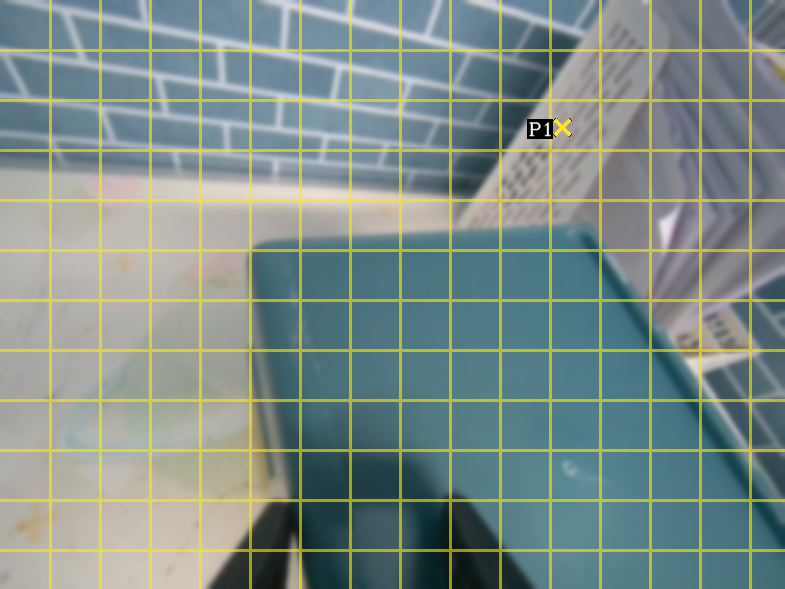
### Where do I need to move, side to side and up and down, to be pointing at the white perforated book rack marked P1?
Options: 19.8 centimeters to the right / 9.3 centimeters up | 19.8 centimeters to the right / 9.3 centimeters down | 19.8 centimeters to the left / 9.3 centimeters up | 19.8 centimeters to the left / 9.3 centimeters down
19.8 centimeters to the right / 9.3 centimeters up

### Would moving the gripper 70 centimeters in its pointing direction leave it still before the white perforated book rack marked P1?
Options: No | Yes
No

